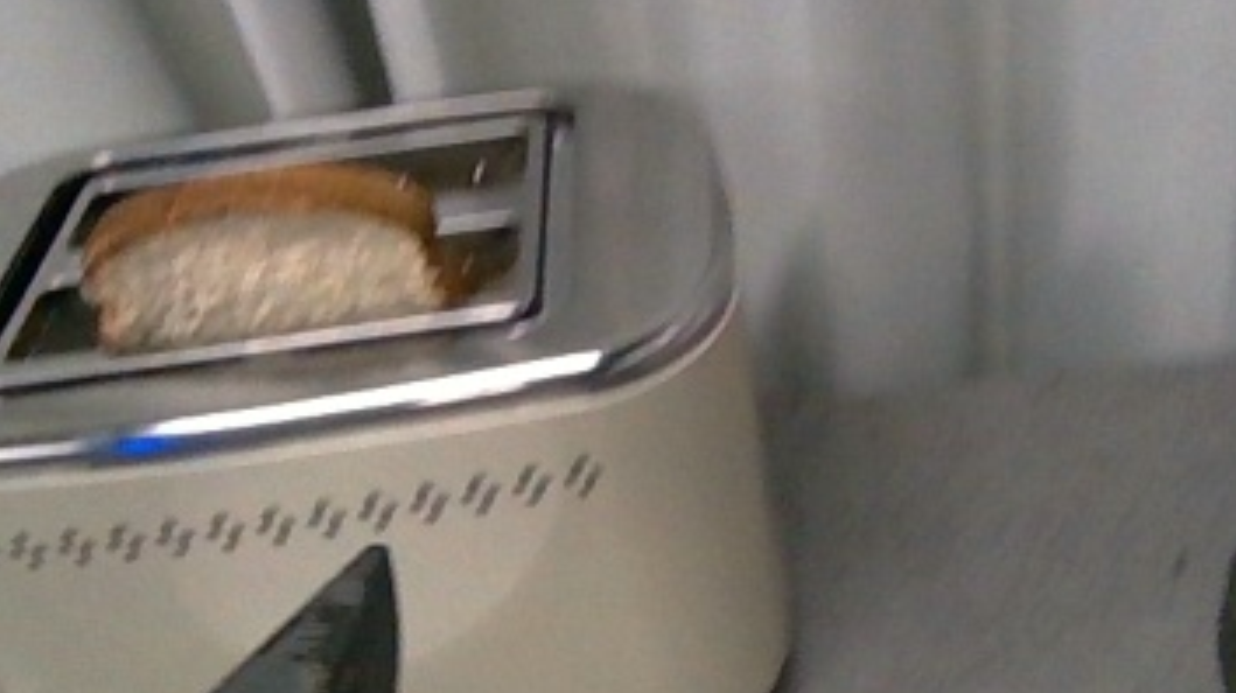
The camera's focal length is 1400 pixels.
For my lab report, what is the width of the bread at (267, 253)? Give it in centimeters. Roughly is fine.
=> 4 centimetres
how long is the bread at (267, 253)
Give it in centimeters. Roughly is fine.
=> 9 centimetres
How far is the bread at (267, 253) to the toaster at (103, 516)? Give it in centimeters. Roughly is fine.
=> 8 centimetres
